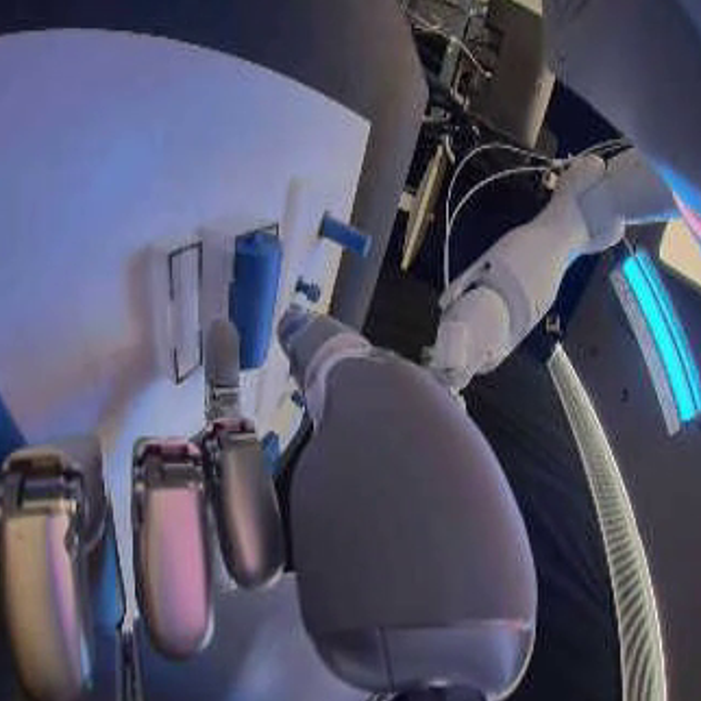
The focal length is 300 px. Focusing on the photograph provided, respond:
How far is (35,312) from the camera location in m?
0.056

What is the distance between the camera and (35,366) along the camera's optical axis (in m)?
0.059

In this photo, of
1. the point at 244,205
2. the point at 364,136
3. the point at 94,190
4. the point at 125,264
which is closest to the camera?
the point at 94,190

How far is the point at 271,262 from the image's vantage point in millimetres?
139

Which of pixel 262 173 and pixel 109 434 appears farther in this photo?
pixel 262 173

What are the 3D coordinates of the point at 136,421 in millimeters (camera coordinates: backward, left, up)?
(-115, 104, -25)

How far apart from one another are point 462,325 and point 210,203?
1.063 ft

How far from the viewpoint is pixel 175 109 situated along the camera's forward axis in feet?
0.286

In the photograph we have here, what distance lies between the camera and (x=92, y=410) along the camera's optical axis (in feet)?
0.286

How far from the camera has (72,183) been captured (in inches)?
2.31

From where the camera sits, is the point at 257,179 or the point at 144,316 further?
the point at 257,179

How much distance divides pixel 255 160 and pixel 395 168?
0.418m

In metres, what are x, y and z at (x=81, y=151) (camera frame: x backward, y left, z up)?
(-0.058, 0.077, 0.055)

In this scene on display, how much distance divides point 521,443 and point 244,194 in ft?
6.605

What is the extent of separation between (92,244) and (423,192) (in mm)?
1749

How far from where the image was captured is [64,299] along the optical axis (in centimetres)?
6.6

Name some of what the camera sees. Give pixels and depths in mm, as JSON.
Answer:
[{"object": "bar", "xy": [253, 290], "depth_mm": 140}]

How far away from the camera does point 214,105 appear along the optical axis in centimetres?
10.5
